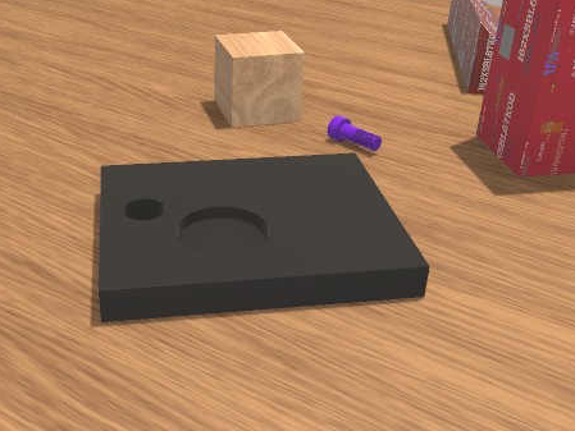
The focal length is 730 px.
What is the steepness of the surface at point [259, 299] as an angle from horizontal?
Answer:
90 degrees
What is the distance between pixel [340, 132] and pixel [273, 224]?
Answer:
11 cm
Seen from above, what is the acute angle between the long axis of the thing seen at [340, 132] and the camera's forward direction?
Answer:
48 degrees
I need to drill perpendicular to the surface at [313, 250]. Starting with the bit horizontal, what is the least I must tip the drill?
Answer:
90 degrees
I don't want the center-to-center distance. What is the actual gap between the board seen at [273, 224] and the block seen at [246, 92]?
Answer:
6 cm
